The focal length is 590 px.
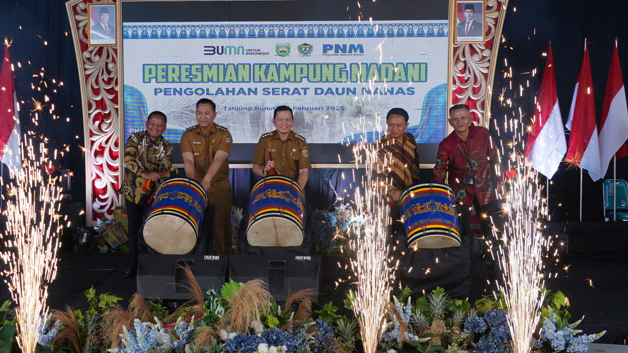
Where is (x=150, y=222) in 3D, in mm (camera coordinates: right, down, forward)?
(-1026, 289, 3650)

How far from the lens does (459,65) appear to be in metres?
5.86

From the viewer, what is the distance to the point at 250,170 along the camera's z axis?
5933 mm

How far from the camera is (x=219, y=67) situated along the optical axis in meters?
5.80

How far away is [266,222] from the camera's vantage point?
3750 mm

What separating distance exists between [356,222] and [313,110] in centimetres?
128

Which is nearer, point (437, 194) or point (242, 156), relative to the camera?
point (437, 194)

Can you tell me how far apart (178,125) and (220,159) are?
58.6 inches

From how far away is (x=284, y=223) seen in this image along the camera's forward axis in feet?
12.3

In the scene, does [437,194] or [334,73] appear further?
[334,73]

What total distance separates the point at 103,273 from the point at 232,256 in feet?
4.73

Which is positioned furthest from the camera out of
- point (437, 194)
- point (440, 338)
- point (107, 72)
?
point (107, 72)

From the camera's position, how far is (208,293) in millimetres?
2583

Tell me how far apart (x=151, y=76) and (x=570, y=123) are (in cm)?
417

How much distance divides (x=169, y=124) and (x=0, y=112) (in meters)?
1.70

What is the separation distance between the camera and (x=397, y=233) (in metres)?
4.08

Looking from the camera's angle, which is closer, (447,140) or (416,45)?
(447,140)

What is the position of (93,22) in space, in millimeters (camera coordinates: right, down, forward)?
(-2199, -1541, 5684)

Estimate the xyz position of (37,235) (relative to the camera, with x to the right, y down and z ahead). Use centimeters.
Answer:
(-215, 46, 444)

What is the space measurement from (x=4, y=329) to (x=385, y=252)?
223 centimetres

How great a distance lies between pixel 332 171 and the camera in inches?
238

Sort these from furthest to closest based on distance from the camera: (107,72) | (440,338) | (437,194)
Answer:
(107,72), (437,194), (440,338)

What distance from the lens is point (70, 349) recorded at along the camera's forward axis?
3.15 meters
